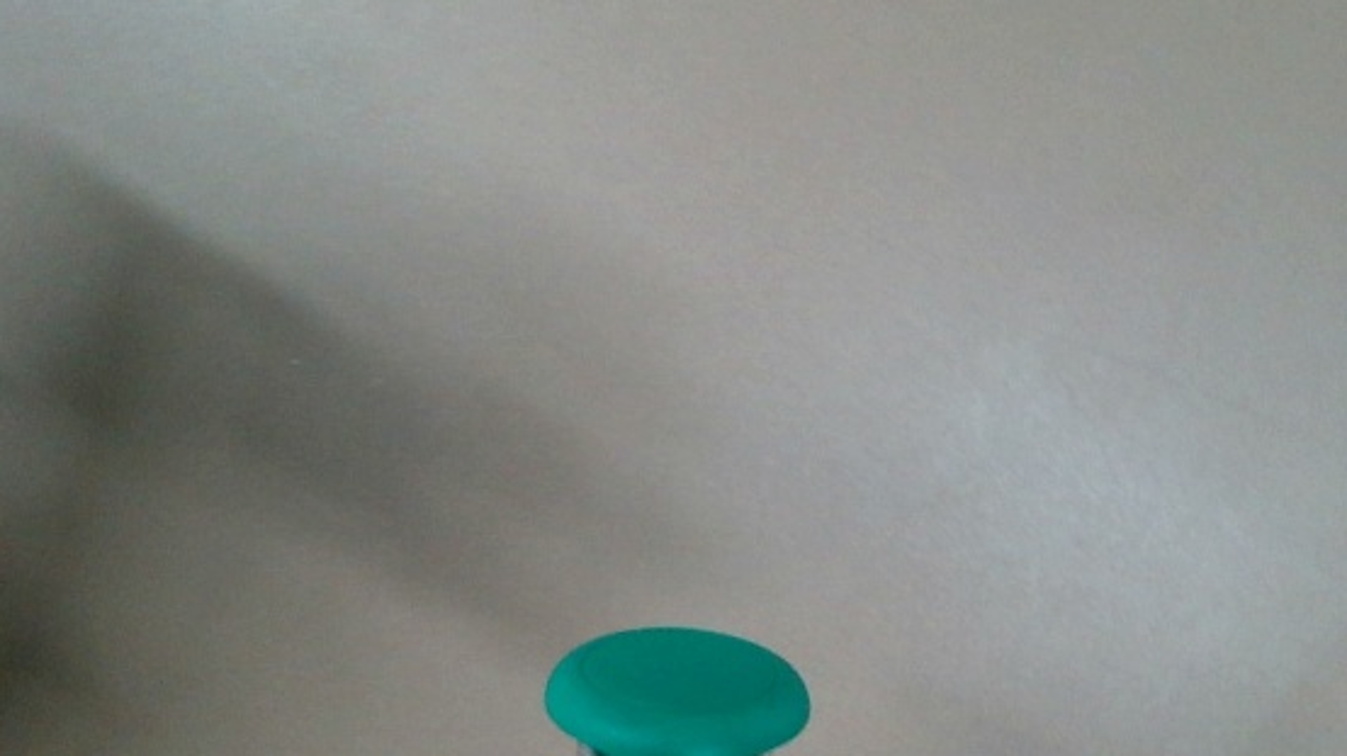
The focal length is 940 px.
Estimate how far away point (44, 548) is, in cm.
34.1
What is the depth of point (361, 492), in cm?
33.9
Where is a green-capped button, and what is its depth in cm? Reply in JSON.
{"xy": [674, 703], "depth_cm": 13.0}
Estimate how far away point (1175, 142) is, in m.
0.320
